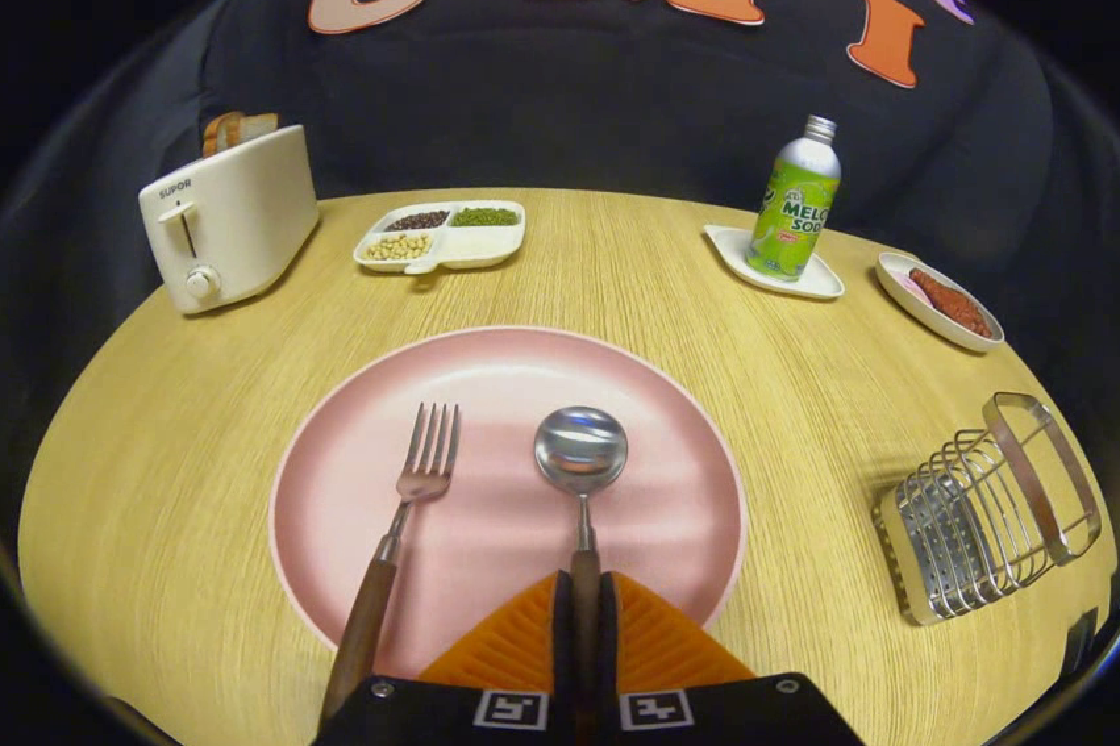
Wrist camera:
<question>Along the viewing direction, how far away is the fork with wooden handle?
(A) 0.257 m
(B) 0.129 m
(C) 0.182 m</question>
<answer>(C) 0.182 m</answer>
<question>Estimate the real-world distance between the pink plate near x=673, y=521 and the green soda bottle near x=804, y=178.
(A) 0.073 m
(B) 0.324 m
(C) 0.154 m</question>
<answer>(B) 0.324 m</answer>
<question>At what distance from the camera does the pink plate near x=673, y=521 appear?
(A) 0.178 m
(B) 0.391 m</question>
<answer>(A) 0.178 m</answer>
